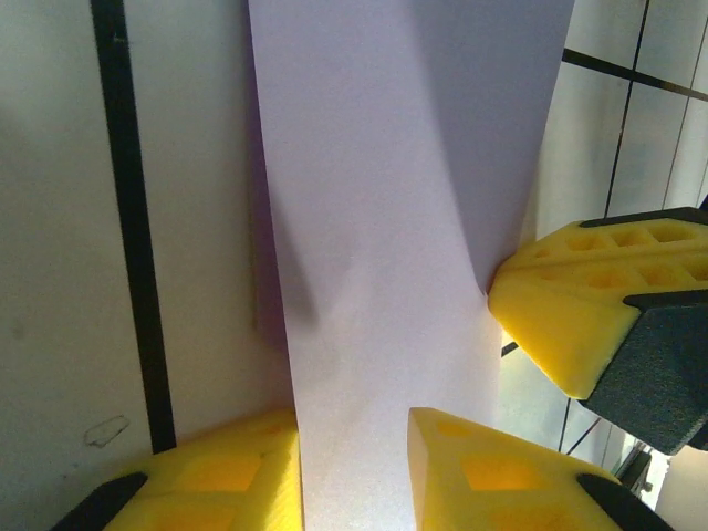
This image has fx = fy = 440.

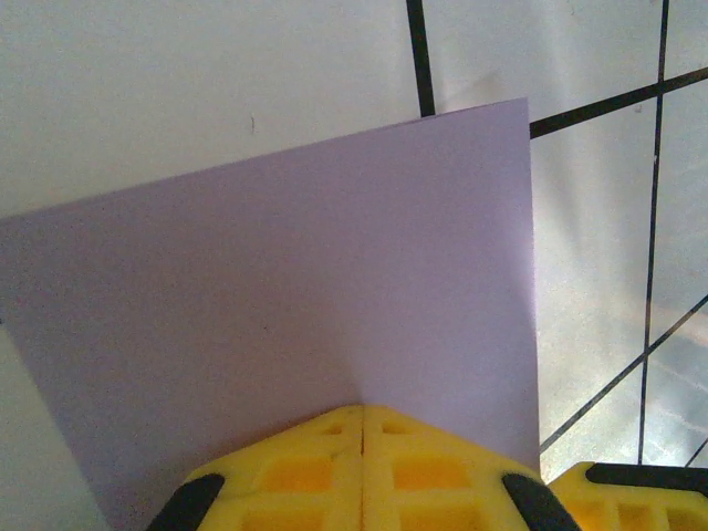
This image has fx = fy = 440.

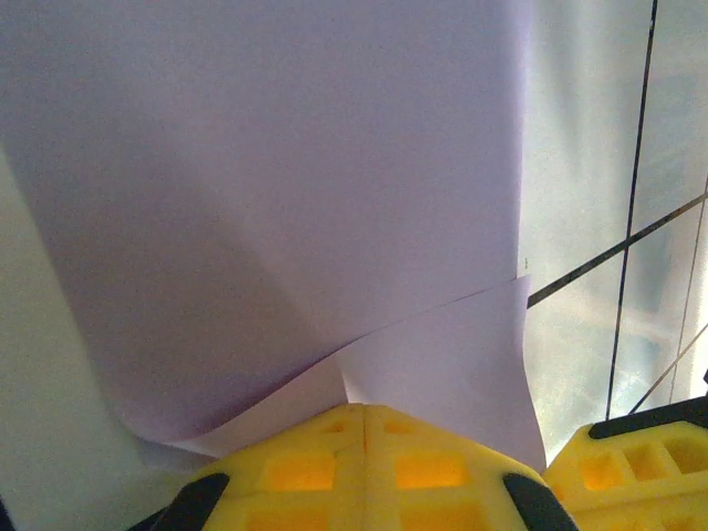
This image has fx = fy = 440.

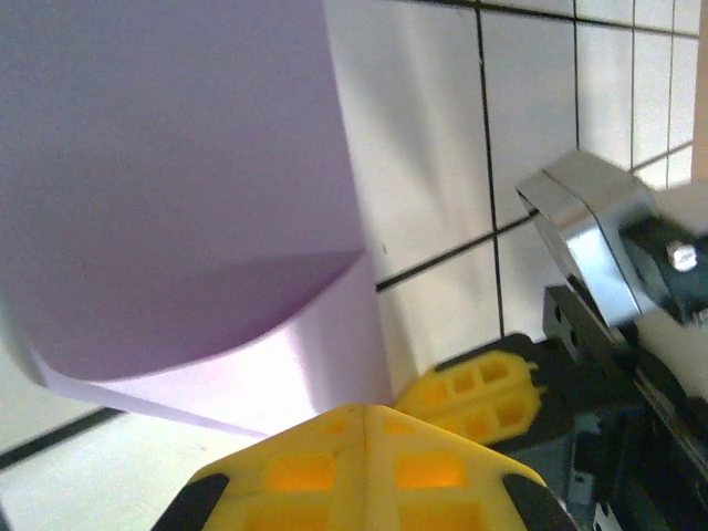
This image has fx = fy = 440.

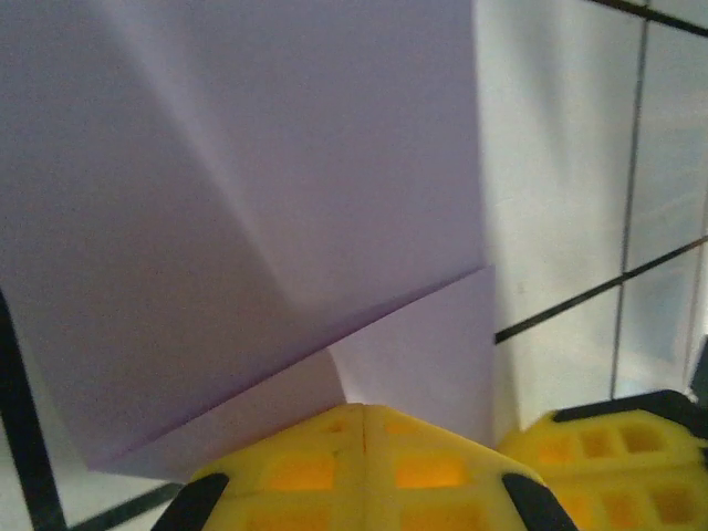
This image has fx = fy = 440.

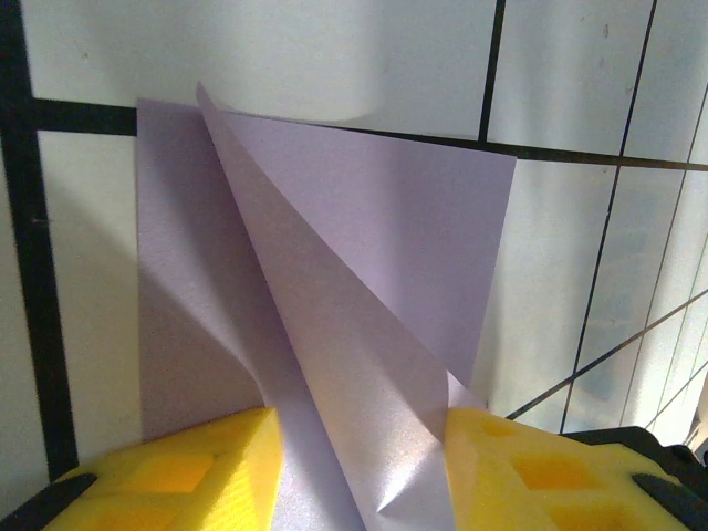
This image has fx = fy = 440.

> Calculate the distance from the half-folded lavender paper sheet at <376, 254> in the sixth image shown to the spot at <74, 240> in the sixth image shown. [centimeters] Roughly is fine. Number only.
6
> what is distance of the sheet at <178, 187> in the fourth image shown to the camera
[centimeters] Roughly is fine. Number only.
11
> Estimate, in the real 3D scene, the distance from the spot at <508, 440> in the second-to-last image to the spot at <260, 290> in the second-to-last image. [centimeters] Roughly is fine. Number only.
11
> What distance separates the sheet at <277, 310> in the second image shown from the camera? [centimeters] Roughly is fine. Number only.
8
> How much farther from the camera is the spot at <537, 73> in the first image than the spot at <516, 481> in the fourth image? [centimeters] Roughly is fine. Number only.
7
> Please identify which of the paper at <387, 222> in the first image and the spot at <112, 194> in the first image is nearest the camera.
spot at <112, 194> in the first image
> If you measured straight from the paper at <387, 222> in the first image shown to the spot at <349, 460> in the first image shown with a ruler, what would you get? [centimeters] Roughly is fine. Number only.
6
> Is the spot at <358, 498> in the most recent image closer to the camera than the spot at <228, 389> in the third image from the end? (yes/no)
Yes.
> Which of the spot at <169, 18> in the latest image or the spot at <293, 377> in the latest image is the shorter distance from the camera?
spot at <169, 18> in the latest image
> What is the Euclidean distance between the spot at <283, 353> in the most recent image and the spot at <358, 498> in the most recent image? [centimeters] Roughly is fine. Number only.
4
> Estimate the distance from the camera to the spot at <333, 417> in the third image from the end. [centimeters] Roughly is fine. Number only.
8
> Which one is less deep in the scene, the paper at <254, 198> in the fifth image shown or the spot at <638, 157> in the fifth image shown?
paper at <254, 198> in the fifth image shown
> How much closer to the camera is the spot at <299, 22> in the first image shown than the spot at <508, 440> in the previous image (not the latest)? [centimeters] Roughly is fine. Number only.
7
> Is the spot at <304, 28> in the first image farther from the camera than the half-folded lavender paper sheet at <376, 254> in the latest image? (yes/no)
No.
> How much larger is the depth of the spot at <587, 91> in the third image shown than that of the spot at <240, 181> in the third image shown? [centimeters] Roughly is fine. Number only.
6
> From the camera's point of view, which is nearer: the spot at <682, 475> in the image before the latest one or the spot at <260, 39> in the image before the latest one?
spot at <260, 39> in the image before the latest one
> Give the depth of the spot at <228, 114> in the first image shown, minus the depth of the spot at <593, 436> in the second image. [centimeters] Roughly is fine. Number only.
-9
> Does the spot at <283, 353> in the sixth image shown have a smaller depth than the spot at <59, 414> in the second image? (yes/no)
No.
